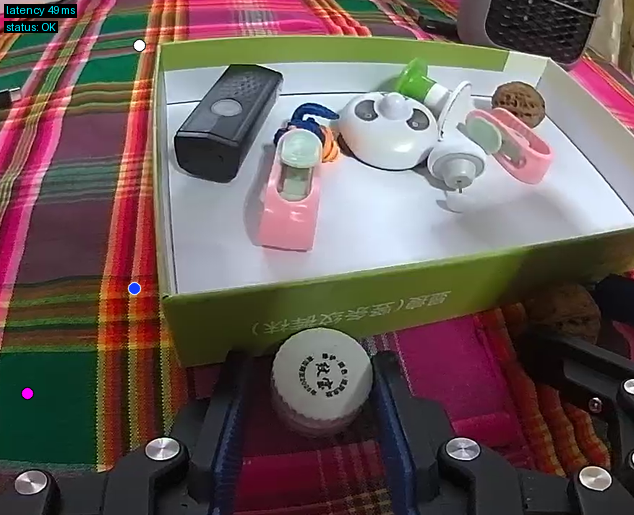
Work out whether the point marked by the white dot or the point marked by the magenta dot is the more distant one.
the point marked by the white dot

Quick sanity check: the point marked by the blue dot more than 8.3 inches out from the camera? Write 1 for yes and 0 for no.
0

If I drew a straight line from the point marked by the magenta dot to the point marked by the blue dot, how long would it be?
around 2.0 inches

